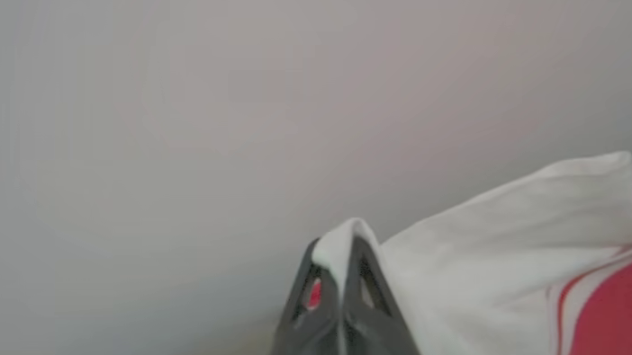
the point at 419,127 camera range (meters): 0.36
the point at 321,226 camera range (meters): 0.42
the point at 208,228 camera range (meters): 0.41
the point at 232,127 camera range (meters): 0.35
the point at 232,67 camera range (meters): 0.32
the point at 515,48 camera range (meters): 0.33
